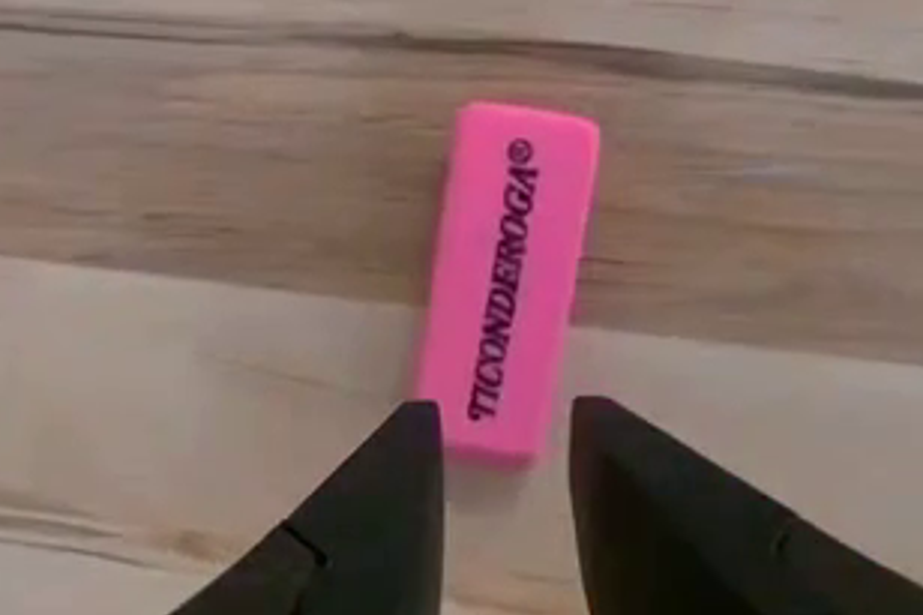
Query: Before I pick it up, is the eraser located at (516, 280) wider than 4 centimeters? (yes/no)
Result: no
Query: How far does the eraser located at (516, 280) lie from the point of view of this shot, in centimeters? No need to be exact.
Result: 15 centimeters
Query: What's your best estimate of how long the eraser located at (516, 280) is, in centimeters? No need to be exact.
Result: 5 centimeters
